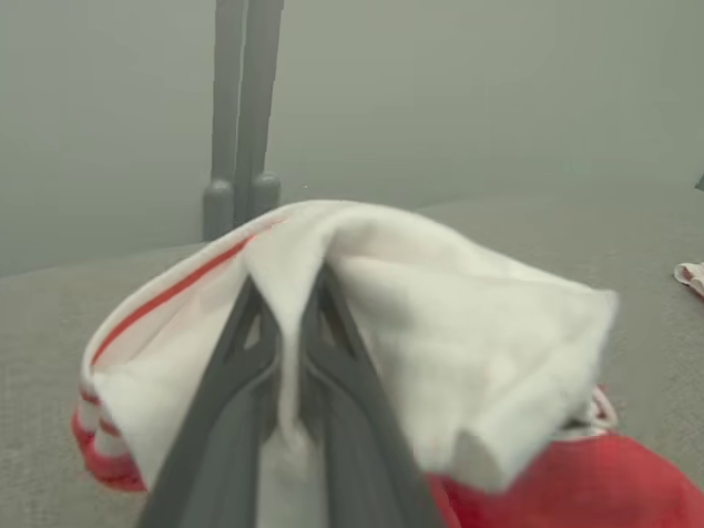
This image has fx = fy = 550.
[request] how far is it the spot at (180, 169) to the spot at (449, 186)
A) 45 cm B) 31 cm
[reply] A
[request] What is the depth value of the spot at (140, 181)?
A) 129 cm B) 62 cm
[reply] B
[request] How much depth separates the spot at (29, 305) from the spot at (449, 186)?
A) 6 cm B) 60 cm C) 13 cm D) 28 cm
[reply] B
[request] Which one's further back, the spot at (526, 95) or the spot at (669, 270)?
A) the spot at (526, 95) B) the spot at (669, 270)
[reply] A
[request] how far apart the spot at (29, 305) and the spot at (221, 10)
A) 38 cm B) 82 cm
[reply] A
